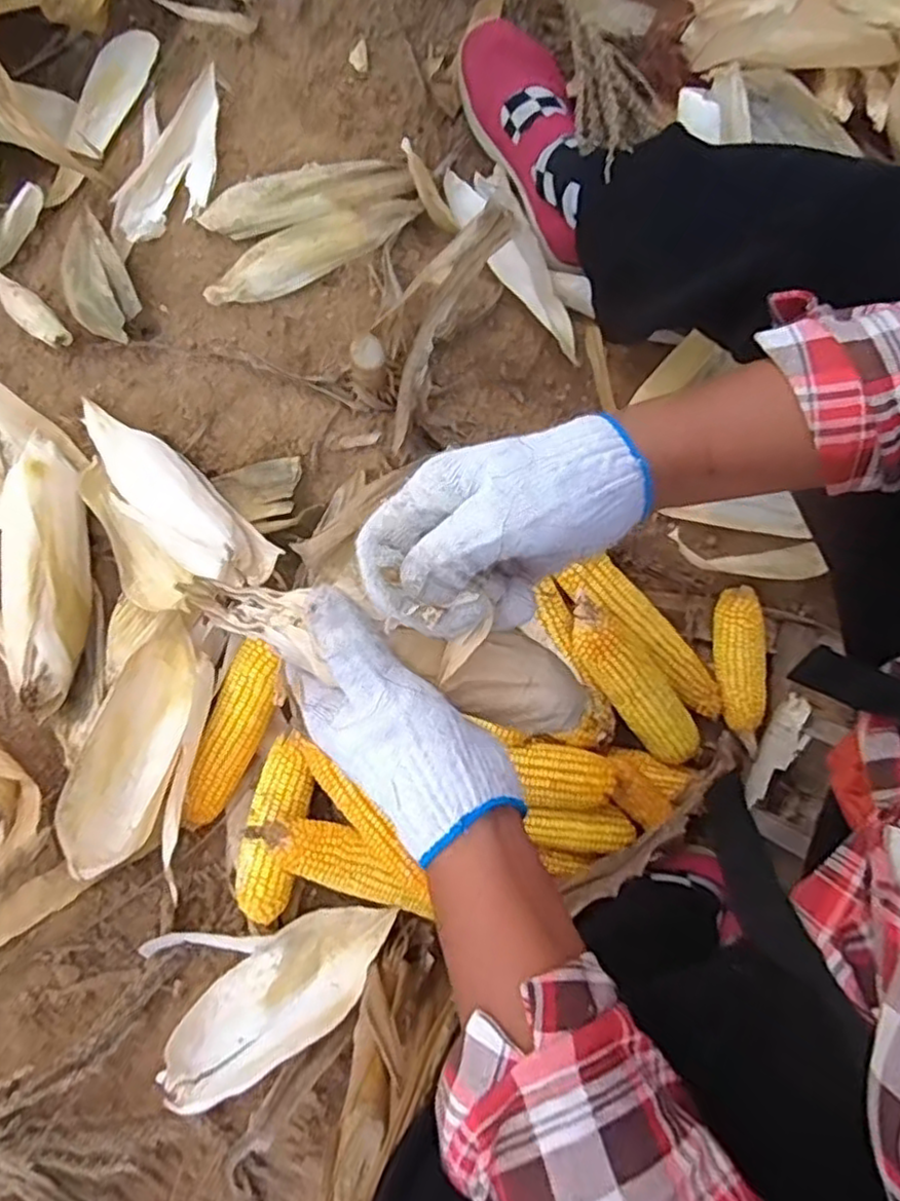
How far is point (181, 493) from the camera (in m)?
0.65
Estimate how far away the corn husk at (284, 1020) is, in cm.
60.7
